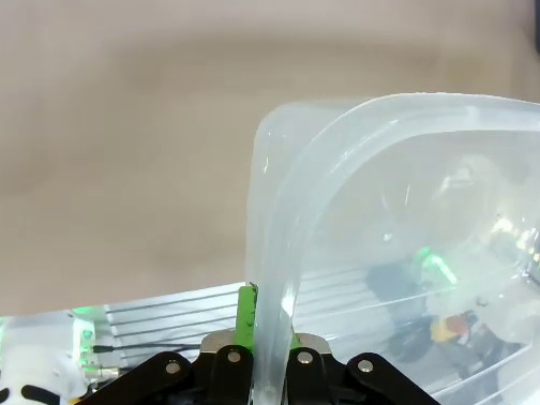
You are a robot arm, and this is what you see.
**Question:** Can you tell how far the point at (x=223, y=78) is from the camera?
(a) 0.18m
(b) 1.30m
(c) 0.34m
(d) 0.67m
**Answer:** (c) 0.34m

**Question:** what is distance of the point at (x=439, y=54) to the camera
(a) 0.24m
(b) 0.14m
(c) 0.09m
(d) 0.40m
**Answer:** (d) 0.40m

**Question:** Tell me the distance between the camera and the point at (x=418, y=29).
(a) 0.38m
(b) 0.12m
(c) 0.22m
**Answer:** (a) 0.38m

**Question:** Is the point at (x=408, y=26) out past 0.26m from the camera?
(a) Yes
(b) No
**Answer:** (a) Yes

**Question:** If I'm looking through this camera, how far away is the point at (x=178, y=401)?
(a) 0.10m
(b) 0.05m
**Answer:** (a) 0.10m

